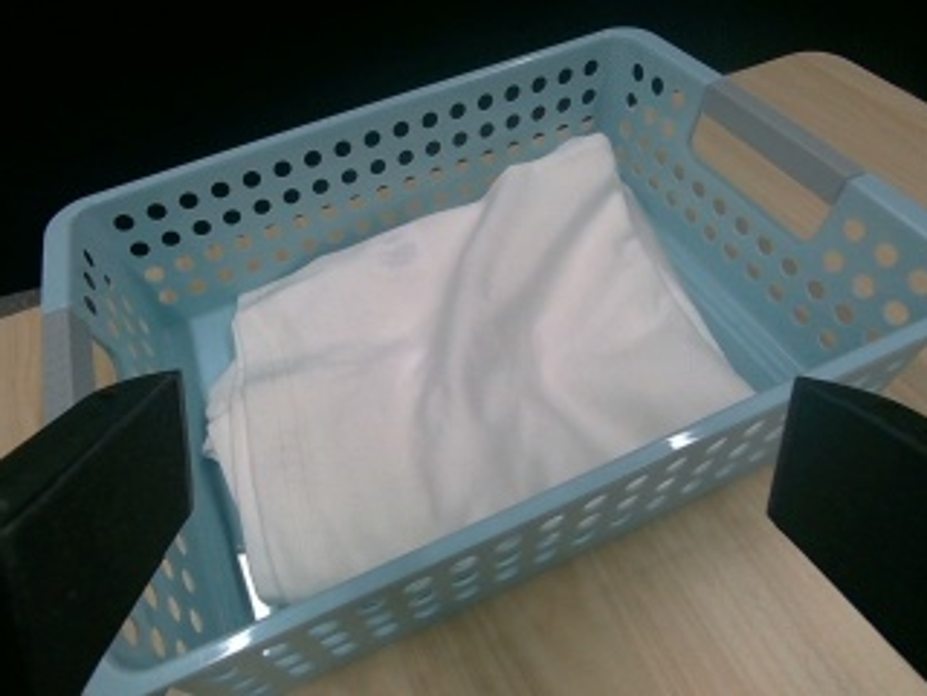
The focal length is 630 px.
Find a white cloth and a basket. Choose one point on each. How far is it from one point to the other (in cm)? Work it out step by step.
White cloth: at (479, 352), depth ≈ 26.3 cm
Basket: at (824, 300), depth ≈ 25.7 cm
Offset across the image ≈ 14.3 cm
Depth offset = 26.3 − 25.7 = 0.6 cm
Straight-line distance = √(offset across the image² + depth offset²) = √(14.3² + 0.6²) = 14.3 cm
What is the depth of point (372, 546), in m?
0.228
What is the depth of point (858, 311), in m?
0.244
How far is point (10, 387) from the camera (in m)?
0.323
